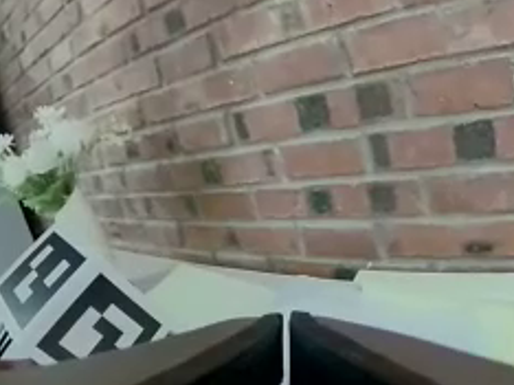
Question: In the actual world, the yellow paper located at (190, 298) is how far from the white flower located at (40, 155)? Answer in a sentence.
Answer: I get 27.6 cm.

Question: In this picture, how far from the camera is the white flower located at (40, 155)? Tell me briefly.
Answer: About 37.3 cm from the camera.

